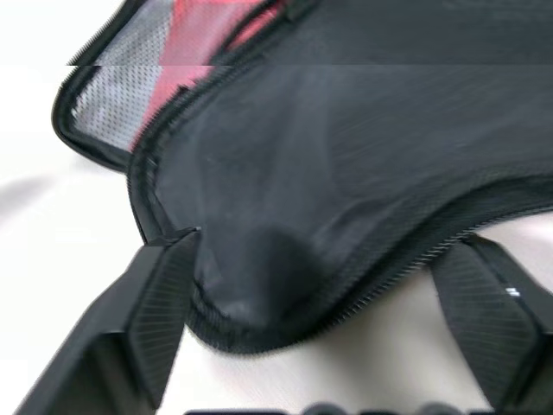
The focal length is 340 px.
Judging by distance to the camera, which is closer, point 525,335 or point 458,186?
point 525,335

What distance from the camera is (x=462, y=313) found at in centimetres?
8.0

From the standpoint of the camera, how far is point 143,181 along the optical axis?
0.510 ft

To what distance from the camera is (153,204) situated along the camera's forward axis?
15.1 centimetres

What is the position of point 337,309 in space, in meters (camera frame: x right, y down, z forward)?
(0.018, 0.028, 0.095)

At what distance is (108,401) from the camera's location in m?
0.060

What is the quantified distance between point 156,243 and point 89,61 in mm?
187

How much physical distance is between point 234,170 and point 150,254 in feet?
0.220

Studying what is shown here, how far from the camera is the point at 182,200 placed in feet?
0.473

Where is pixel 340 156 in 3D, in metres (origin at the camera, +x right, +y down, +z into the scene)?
(0.023, -0.018, 0.116)

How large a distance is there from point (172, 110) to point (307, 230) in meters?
0.097

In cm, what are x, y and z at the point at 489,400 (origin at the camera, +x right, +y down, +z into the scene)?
(4.6, 4.1, 7.2)

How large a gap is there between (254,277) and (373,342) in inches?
1.59

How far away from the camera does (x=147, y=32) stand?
218 millimetres

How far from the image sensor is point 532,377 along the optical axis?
0.200 feet

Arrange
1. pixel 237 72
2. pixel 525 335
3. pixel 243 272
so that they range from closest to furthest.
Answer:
pixel 525 335 → pixel 243 272 → pixel 237 72

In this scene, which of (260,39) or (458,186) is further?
(260,39)

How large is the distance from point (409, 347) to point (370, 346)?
11 millimetres

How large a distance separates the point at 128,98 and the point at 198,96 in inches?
2.46

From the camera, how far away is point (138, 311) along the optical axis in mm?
64

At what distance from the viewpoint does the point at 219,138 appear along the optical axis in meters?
0.149

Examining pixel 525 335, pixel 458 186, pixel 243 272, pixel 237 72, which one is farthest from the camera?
pixel 237 72
